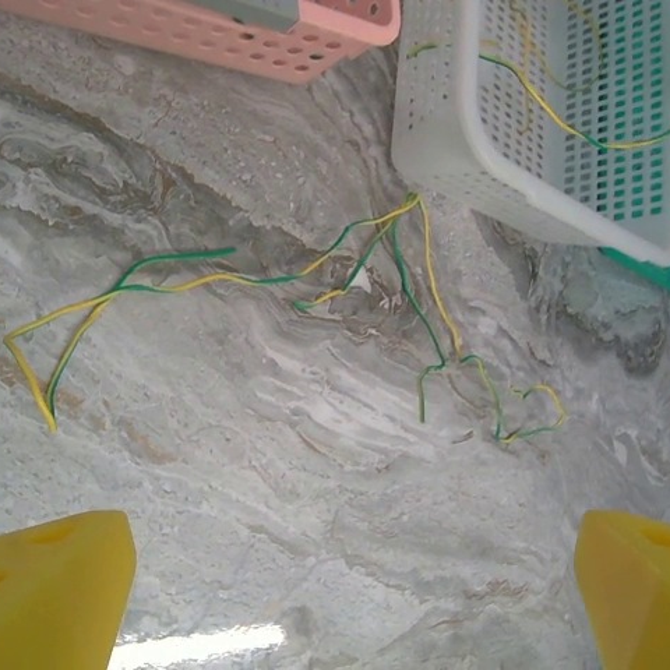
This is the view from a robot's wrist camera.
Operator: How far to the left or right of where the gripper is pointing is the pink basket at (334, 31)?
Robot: left 0.4in
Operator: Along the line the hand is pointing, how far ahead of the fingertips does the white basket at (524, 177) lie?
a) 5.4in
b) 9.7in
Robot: b)
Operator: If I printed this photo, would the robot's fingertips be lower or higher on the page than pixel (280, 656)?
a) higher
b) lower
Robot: a)
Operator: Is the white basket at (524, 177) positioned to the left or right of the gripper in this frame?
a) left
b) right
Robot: b)
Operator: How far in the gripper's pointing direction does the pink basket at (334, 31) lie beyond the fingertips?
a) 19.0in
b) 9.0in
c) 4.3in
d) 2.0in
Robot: b)
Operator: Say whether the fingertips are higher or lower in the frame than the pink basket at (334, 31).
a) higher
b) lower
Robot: b)
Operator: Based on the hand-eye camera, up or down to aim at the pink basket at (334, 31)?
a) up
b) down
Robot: a)
